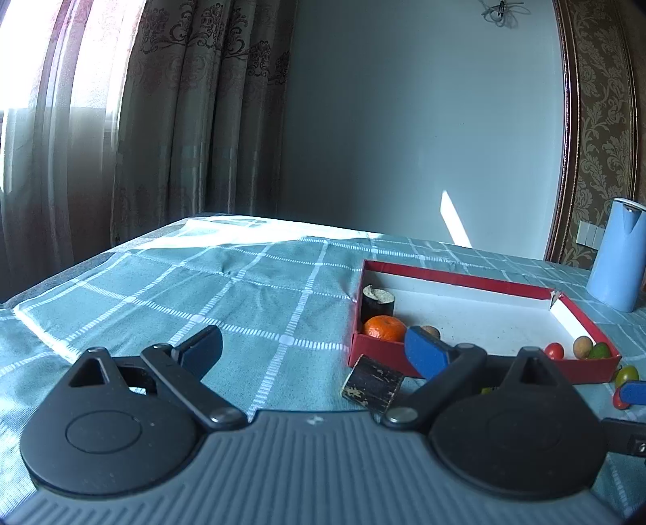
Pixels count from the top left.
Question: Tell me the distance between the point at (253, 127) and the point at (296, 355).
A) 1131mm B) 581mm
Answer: A

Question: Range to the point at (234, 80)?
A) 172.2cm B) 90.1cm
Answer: B

